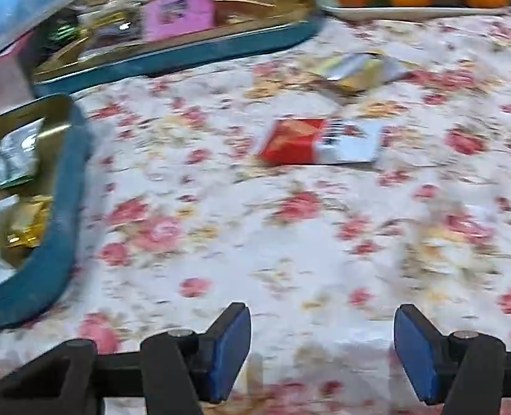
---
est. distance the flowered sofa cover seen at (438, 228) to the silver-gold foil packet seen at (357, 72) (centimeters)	14.7
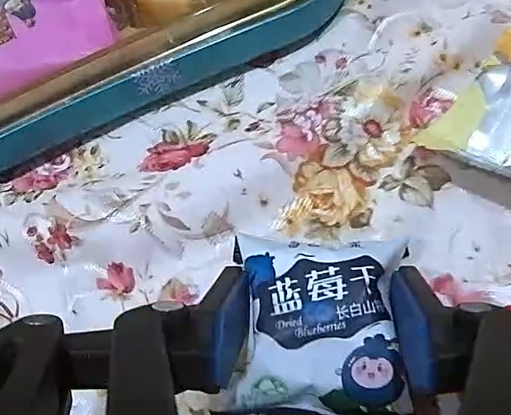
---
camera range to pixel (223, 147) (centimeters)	20.2
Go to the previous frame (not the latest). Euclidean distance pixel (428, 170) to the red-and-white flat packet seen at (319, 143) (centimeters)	6.5
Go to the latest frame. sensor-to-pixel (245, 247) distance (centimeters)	15.4
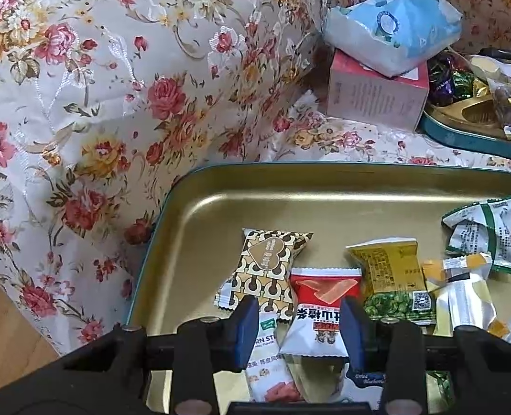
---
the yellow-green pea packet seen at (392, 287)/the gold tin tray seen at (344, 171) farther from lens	gold tin tray
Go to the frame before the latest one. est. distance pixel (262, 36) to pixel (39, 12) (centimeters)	8.8
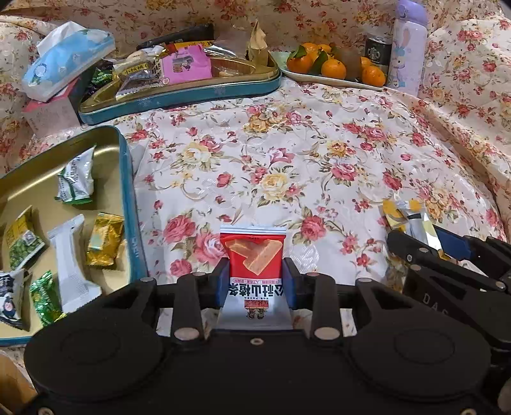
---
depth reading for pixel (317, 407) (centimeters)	3.6
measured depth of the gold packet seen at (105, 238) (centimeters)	15.8
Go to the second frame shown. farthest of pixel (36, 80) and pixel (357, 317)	pixel (36, 80)
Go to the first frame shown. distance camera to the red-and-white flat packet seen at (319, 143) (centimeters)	27.0
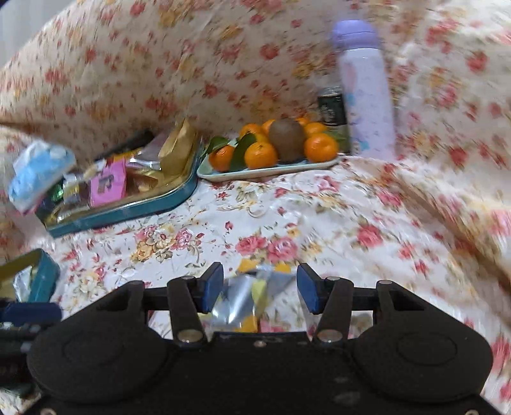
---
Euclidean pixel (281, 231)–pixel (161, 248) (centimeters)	12.6
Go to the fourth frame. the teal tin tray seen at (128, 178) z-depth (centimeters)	18.5
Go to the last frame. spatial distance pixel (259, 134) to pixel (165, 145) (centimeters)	13.4
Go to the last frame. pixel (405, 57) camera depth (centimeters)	22.9
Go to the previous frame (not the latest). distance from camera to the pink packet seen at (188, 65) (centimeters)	27.2
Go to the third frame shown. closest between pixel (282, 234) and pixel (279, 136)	pixel (282, 234)
